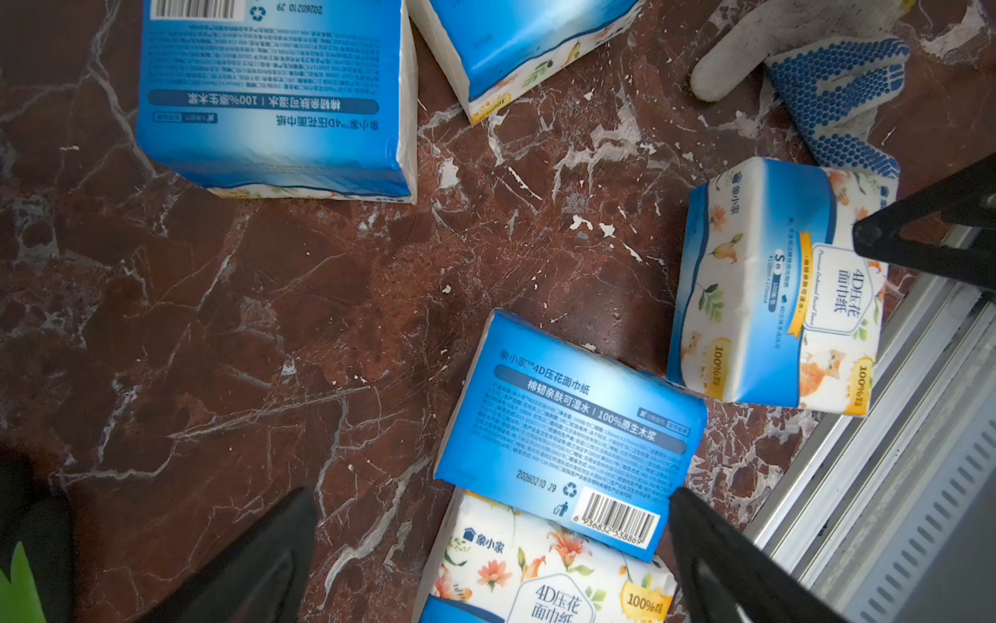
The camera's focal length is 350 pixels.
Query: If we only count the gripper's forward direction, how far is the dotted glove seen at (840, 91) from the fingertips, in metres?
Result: 0.225 m ahead.
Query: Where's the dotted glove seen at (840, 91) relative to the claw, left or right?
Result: Right, that's it.
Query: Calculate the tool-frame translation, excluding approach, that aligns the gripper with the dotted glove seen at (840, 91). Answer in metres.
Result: Move the gripper 0.246 m right and 0.106 m up.
